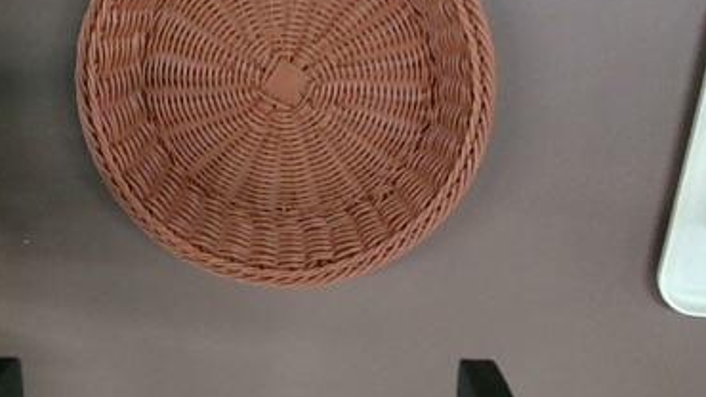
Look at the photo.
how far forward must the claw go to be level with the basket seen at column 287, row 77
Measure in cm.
40.7 cm
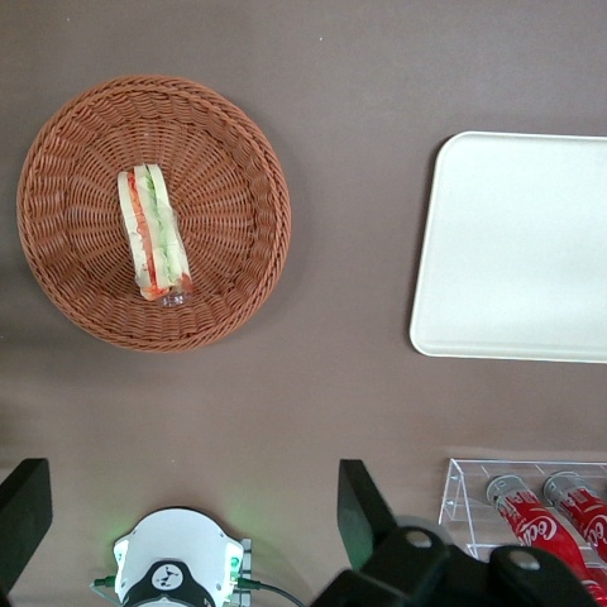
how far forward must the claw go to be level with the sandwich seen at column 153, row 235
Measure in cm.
34.3 cm
